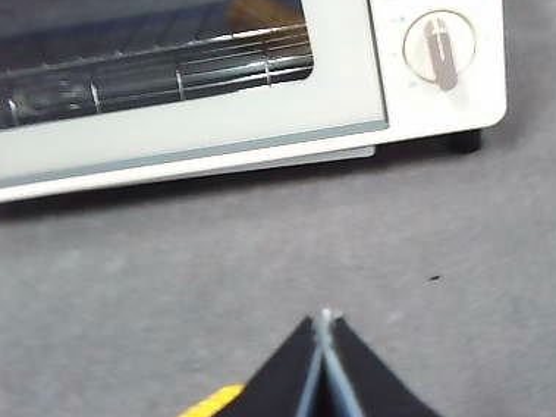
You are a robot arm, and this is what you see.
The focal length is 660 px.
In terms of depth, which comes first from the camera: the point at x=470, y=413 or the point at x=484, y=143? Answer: That's the point at x=470, y=413.
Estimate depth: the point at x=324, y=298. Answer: Somewhere near 32 cm.
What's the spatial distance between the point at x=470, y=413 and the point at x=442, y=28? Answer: roughly 19 cm
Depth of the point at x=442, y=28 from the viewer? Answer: Approximately 33 cm.
